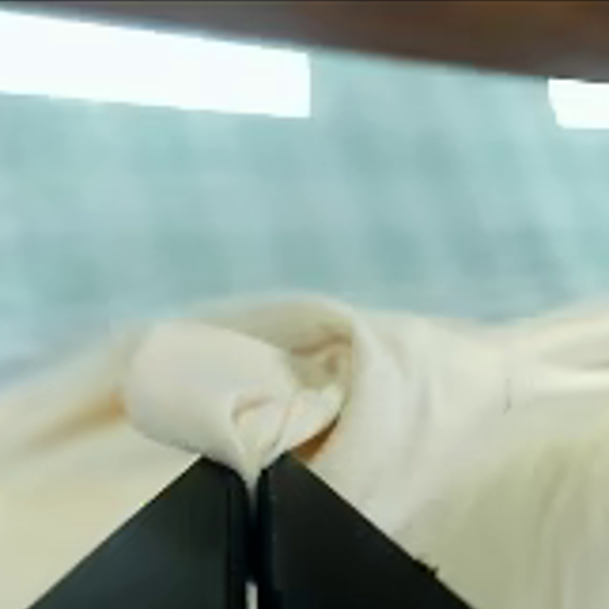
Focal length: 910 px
- range to pixel (x=232, y=274): 0.504 m
- 3D dist pixel (x=232, y=274) to pixel (x=66, y=262): 0.098 m
- measured distance pixel (x=62, y=501) to pixel (x=141, y=141): 0.208 m
